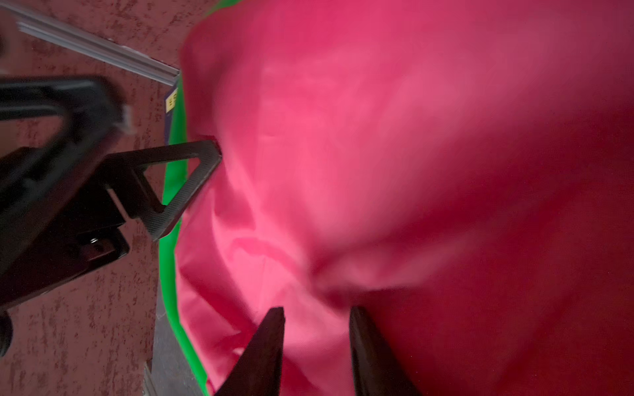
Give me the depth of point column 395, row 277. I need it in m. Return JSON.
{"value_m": 0.085}
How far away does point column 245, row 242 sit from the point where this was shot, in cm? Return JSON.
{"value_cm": 13.0}
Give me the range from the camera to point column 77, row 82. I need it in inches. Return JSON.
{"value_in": 2.7}
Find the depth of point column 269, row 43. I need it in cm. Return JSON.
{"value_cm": 10.6}
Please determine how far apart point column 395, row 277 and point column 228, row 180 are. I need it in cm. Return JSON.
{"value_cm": 11.4}
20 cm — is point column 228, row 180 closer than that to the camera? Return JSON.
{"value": true}
